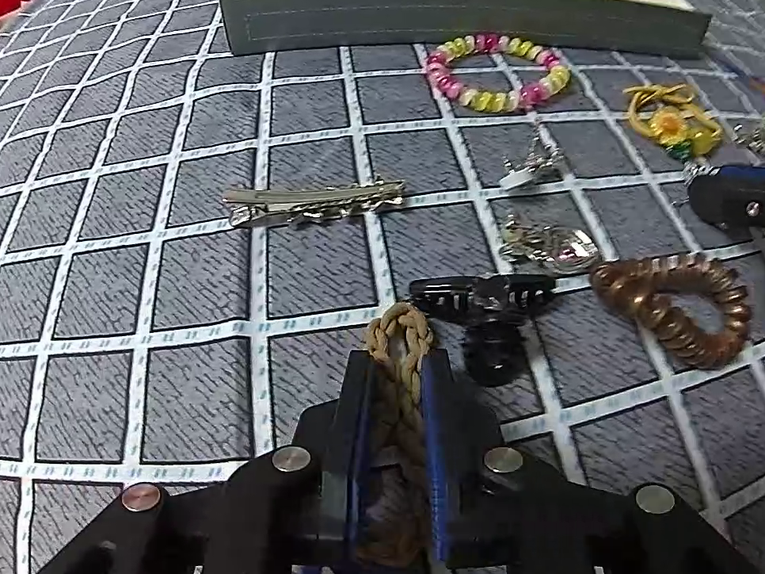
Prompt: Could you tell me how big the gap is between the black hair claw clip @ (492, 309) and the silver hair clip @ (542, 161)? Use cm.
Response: 4.7

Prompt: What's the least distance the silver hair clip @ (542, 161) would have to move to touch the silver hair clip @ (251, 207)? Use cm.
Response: 3.5

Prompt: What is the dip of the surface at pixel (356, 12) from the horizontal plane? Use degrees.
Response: 87

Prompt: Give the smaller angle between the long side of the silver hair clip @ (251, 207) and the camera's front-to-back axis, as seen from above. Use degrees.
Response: 89

